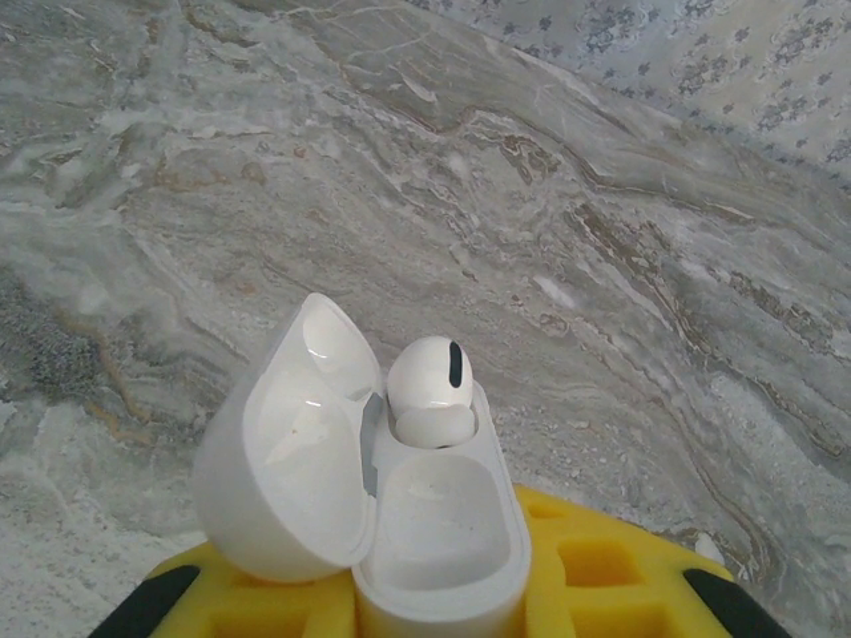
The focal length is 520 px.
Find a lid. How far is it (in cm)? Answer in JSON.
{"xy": [285, 501], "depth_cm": 5.5}
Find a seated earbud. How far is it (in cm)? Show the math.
Pixel: (430, 379)
Endpoints: (388, 397), (473, 388)
Apparent size = sqrt((473 - 388)**2 + (397 - 388)**2) = 85 px
True size ~ 1.4 cm
Distance from the camera = focal length * true size / apparent size = 520 * 1.4 / 85 = 8.6 cm
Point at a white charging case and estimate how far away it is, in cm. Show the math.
Pixel: (309, 492)
Endpoints: (226, 400), (527, 573)
Apparent size = sqrt((527 - 226)**2 + (573 - 400)**2) = 347 px
True size ~ 4.0 cm
Distance from the camera = focal length * true size / apparent size = 520 * 4.0 / 347 = 6.0 cm
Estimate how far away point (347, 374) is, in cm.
7.9
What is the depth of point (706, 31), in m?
0.471
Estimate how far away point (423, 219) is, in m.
0.327
